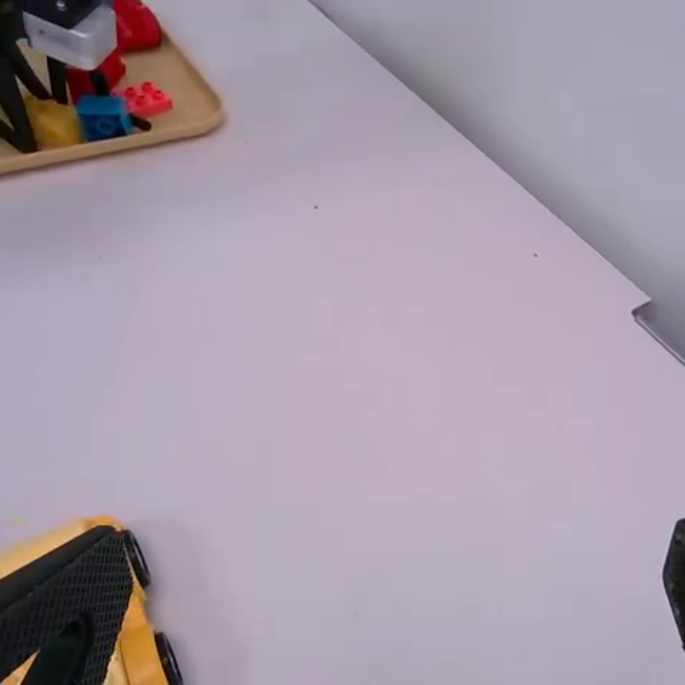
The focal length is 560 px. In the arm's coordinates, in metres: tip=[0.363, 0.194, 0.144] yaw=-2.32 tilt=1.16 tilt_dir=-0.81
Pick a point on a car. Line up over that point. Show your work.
Car: pixel (143, 660)
Spot straight below the gripper: below the picture
Offset right in the picture ≈ -0.074 m
Offset up in the picture ≈ 0.010 m
Picture right, in the arm's axes = (cos(yaw), sin(yaw)) = (cos(-2.32), sin(-2.32)) = (-0.681, -0.732)
Picture up, in the arm's axes = (-sin(yaw), cos(yaw)) = (0.732, -0.681)
Move = offset right × picture right + offset up × picture up = -0.074 × (-0.681, -0.732) + 0.010 × (0.732, -0.681) = (0.058, 0.047) m
Target = tip + move = (0.363, 0.194) + (0.058, 0.047) = (0.421, 0.241) m
Length of the move = √(0.058² + 0.047²) = 0.075 m
Lined up before the move (within 0.02 m)? 0.075 ≥ 0.02, so no
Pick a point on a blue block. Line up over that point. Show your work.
Blue block: pixel (106, 117)
Spot straight below the gripper: below the picture
Offset right in the picture ≈ -0.200 m
Offset up in the picture ≈ 0.370 m
Picture right, in the arm's axes = (cos(yaw), sin(yaw)) = (cos(-2.32), sin(-2.32)) = (-0.681, -0.732)
Picture up, in the arm's axes = (-sin(yaw), cos(yaw)) = (0.732, -0.681)
Move = offset right × picture right + offset up × picture up = -0.200 × (-0.681, -0.732) + 0.370 × (0.732, -0.681) = (0.407, -0.106) m
Target = tip + move = (0.363, 0.194) + (0.407, -0.106) = (0.770, 0.088) m
Length of the move = √(0.407² + (-0.106)²) = 0.421 m
Lined up before the move (within 0.02 m)? 0.421 ≥ 0.02, so no
